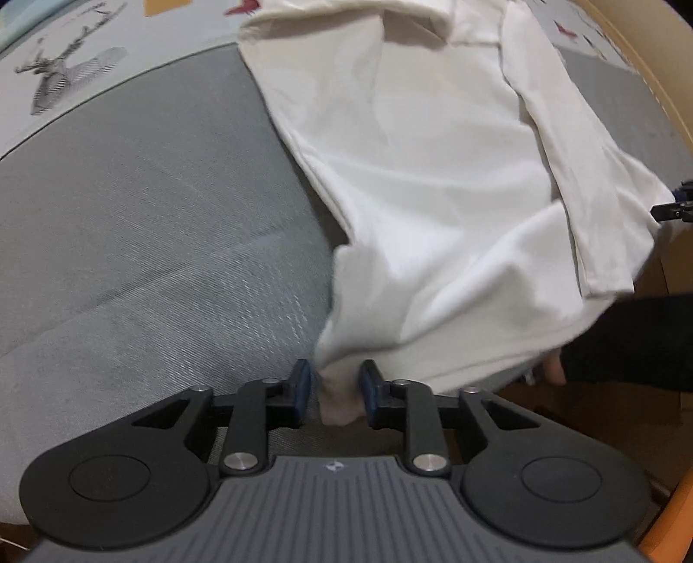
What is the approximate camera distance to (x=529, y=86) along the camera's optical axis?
262mm

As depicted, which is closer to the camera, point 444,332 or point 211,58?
point 444,332

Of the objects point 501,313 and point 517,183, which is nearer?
point 501,313

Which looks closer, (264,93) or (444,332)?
(444,332)

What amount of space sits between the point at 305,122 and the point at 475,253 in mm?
150

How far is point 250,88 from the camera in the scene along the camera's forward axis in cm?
21.4

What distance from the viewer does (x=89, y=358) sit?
15.3 centimetres

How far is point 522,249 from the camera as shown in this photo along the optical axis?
20.0cm

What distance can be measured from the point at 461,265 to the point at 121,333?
21.1 centimetres

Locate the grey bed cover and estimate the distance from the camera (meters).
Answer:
[152, 224], 0.179 meters

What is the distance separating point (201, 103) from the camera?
0.672ft

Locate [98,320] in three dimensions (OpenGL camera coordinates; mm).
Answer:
(-149, -19, -160)

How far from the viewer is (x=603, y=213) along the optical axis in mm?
238

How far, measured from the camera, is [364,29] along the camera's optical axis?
8.92 inches

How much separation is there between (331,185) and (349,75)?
110mm

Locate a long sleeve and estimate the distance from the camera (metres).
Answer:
(575, 173), 0.242 metres

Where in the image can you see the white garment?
(423,173)

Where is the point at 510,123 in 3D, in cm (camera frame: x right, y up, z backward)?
(16.4, 15.9, -24.6)

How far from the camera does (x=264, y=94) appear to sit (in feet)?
0.696

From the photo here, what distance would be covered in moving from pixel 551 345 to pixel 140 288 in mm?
280
